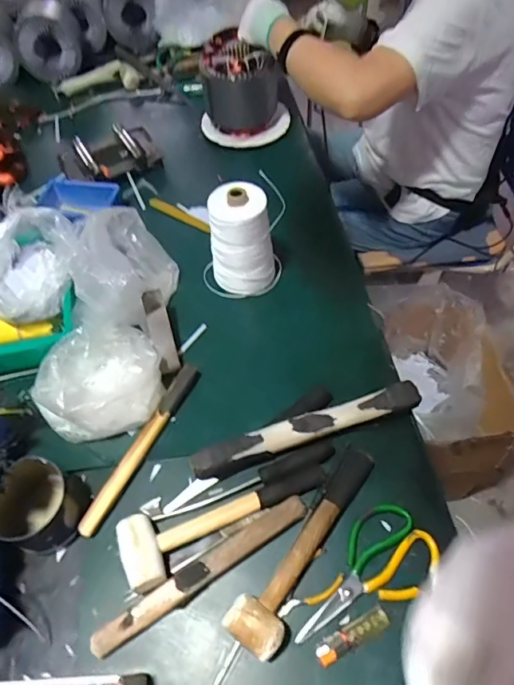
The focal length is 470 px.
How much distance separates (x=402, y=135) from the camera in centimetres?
104.2

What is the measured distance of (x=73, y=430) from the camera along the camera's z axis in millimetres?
651

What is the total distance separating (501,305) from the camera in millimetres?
1806

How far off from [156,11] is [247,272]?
101.1 centimetres

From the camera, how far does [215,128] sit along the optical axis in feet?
3.510

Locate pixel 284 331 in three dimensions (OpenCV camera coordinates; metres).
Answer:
(0.049, -0.019, 0.833)

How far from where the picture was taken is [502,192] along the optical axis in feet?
4.146

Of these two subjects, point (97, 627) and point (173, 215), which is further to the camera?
point (173, 215)

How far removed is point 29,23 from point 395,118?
38.00 inches

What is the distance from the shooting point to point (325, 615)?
0.526 metres

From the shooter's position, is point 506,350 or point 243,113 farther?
point 506,350

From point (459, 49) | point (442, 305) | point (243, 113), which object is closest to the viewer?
point (459, 49)

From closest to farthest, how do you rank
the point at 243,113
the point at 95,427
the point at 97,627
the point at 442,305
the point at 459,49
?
1. the point at 97,627
2. the point at 95,427
3. the point at 459,49
4. the point at 243,113
5. the point at 442,305

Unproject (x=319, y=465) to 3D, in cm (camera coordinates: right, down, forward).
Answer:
(8.2, 16.1, 61.5)

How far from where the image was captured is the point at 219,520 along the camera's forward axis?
1.896 ft

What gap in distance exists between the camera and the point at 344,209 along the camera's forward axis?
121.4 cm

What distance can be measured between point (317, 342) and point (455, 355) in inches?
18.49

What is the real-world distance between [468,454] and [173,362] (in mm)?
719

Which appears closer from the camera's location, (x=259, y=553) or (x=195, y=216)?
(x=259, y=553)

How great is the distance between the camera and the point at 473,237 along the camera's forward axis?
4.100 feet

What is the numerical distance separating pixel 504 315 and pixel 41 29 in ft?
5.568

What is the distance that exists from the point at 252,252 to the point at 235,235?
0.139ft

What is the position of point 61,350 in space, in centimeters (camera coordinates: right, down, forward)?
(-27.4, 1.1, 66.4)
